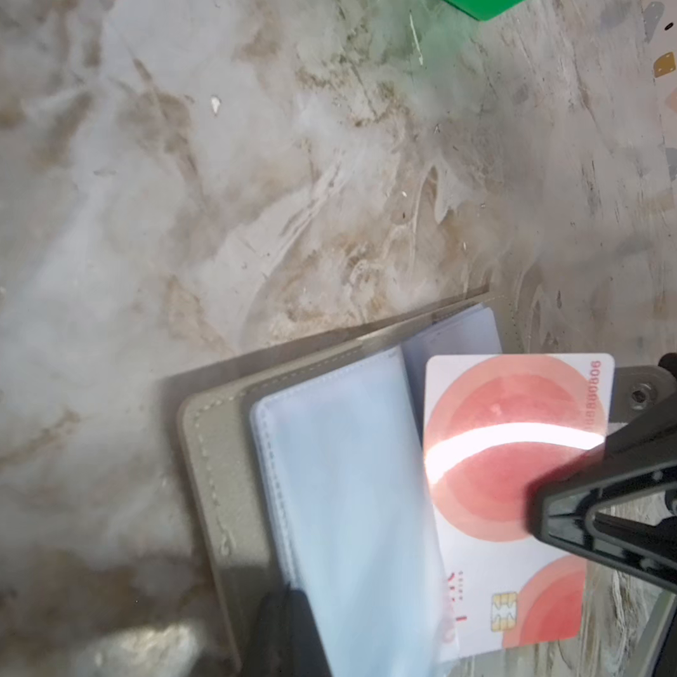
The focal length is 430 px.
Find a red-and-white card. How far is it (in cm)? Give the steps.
Location: (516, 411)
Edges: (518, 354), (518, 645)
Size in the image = 645 - 354 = 291 px
Real size ≈ 8.6 cm
Depth = focal length · real size / size in the image = 430 · 8.6 / 291 = 12.7 cm
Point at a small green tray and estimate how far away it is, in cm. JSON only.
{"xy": [487, 4], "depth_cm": 18.9}
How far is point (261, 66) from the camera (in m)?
0.117
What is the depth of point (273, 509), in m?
0.096
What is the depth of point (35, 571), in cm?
7.4
